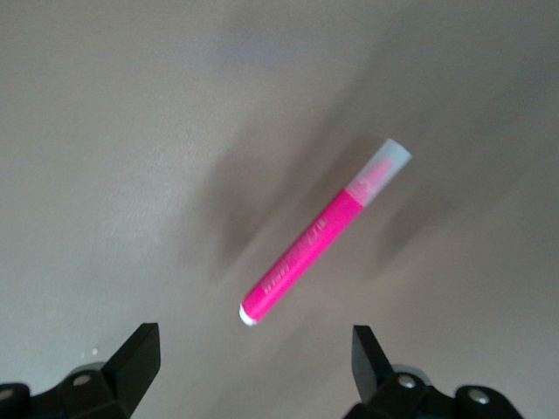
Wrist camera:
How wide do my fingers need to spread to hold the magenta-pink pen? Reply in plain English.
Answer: The real-world width of the magenta-pink pen is close to 1.6 centimetres.
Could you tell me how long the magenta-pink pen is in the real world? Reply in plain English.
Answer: Physically, the magenta-pink pen is about 13.4 centimetres in length.
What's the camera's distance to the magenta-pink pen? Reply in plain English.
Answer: The depth at the magenta-pink pen is 17.8 centimetres.
